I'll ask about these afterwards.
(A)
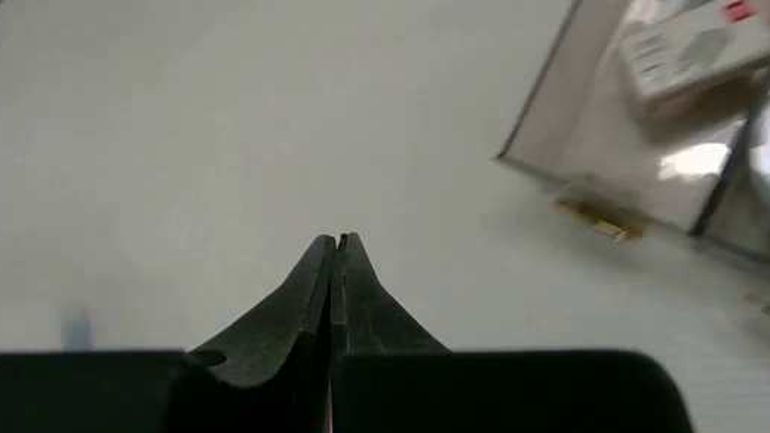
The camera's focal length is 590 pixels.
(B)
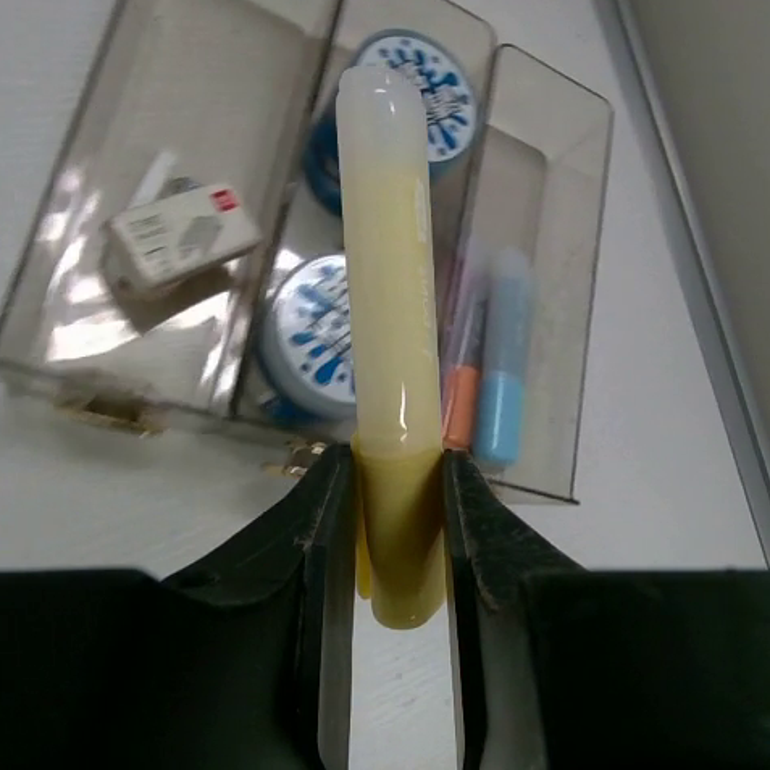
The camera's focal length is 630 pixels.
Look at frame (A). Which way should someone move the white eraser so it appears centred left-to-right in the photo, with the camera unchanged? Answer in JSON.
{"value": "left"}
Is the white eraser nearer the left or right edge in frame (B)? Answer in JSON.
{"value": "left"}
